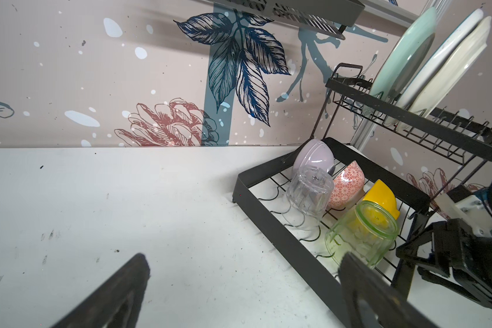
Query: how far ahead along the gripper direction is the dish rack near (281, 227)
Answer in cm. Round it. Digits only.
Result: 18
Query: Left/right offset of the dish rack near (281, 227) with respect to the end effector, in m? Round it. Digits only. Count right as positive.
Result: 0.07
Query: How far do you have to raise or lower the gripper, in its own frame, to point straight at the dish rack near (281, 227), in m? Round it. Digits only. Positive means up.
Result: -0.17
